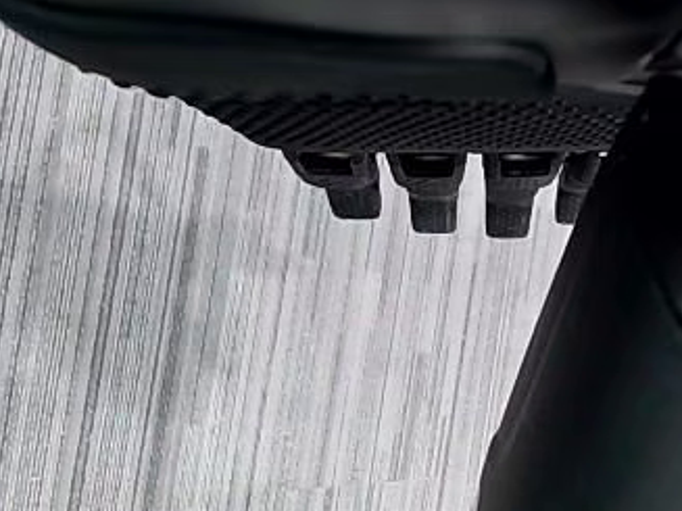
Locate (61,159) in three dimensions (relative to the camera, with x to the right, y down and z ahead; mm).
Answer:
(-231, -81, 612)

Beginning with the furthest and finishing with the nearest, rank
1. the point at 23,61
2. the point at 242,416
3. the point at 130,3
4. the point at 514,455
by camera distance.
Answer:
the point at 242,416 → the point at 23,61 → the point at 514,455 → the point at 130,3

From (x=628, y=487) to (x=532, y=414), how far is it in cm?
1.5

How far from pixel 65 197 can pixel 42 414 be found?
192 mm

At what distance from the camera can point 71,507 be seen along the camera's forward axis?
648mm

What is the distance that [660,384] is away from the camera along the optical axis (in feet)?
0.206

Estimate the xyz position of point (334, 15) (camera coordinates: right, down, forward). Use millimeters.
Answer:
(0, -21, 59)

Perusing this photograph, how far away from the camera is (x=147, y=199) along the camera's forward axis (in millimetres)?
652

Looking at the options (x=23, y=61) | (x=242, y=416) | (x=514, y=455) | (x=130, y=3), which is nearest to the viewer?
(x=130, y=3)

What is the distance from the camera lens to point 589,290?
7.0cm

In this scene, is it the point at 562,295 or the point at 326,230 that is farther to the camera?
the point at 326,230

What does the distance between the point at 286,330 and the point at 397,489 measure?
29.6 centimetres

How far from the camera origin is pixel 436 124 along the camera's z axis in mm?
94

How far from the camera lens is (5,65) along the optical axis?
0.586 m

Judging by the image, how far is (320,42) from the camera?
0.063 m

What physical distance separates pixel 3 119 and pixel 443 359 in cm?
57.4

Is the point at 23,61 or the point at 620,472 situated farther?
the point at 23,61

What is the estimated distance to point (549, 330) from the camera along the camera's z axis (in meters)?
0.078

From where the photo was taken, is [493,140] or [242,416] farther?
[242,416]

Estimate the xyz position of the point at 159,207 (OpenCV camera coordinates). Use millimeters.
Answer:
(-166, -45, 659)

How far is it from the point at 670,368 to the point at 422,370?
2.715 feet

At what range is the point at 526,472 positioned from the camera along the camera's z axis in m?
0.080

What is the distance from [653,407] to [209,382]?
2.205 feet
